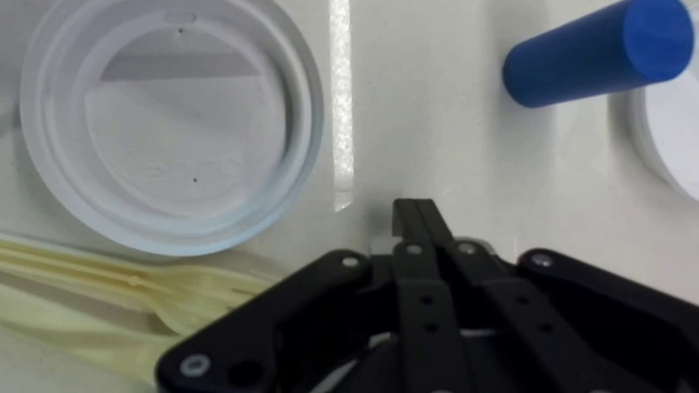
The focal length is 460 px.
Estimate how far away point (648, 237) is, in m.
0.221
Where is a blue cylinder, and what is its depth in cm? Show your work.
Position in the image: (595, 48)
Edges: (584, 16), (614, 92)
Apparent span = √((614 - 584)² + (92 - 16)²) = 82 px
Real span ≈ 2.8 cm
Distance from the camera = focal length · real span / apparent span = 460 · 2.8 / 82 = 15.7 cm
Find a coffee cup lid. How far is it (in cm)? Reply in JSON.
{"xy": [181, 124], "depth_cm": 16.5}
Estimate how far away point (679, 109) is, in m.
0.219
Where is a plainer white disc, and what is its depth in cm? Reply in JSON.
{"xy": [692, 124], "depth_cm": 22.1}
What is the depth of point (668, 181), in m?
0.209
